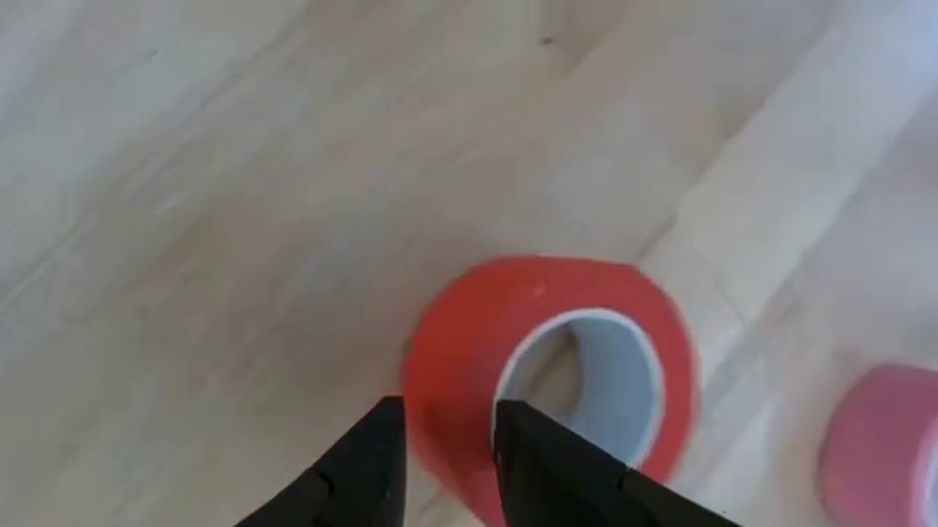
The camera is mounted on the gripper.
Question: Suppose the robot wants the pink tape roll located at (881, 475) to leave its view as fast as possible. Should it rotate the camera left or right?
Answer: left

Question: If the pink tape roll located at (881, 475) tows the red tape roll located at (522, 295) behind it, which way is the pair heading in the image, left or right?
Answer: right

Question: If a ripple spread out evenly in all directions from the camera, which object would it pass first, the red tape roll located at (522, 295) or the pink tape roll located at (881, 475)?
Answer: the red tape roll

